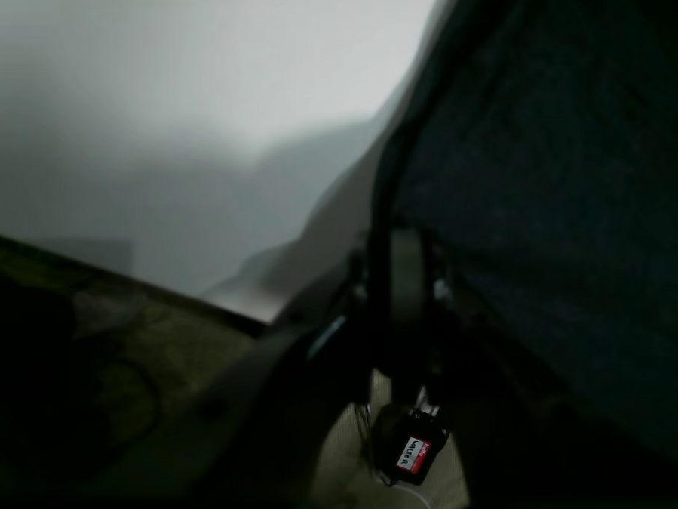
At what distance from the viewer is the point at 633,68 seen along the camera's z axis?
0.402 ft

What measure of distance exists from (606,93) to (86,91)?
16.7 cm

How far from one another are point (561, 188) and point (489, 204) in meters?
0.028

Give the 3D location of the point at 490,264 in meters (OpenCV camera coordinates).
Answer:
(0.052, 0.003, 0.135)

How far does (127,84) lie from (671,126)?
7.14 inches

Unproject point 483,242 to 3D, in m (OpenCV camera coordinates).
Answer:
(0.049, -0.004, 0.133)

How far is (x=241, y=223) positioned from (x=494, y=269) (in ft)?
0.286

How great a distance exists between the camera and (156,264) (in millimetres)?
146

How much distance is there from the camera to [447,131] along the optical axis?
0.125 meters

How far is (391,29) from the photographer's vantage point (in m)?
0.131

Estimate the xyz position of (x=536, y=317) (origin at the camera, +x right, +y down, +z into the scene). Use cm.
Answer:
(7.3, 2.3, 14.2)

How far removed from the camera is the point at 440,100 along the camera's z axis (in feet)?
0.413

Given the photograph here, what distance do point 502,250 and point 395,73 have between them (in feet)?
0.225

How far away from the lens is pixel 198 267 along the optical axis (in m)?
0.145

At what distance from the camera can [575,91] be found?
125 mm

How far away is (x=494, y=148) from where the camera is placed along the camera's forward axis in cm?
12.8

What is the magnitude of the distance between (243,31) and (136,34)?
3.3 centimetres

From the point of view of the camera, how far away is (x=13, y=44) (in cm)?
13.9
